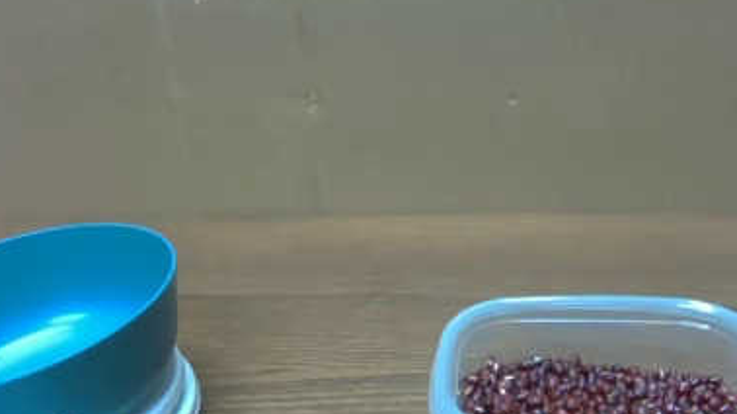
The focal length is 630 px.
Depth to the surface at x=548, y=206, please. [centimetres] 62.3 centimetres.
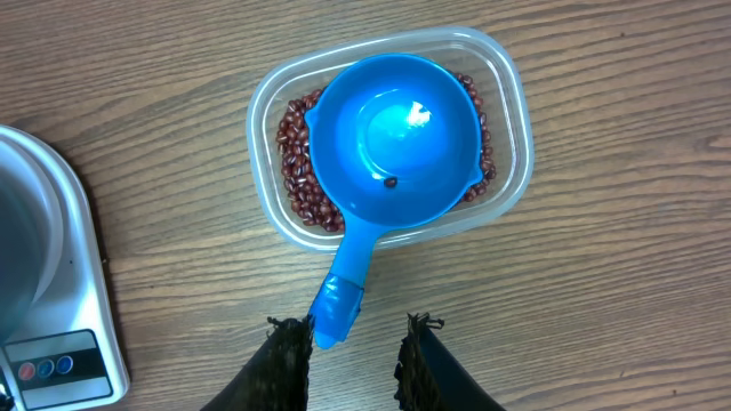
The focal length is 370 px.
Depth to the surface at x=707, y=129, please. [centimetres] 28.3 centimetres.
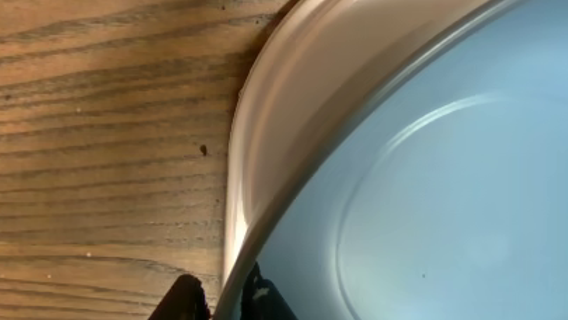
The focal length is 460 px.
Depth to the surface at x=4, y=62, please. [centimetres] 14.8 centimetres.
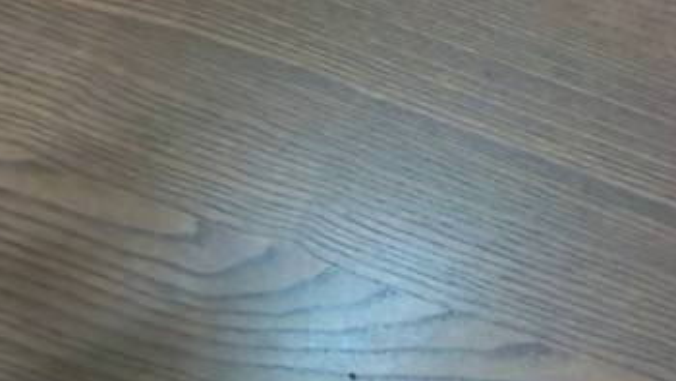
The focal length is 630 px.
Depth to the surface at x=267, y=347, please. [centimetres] 29.5 centimetres.
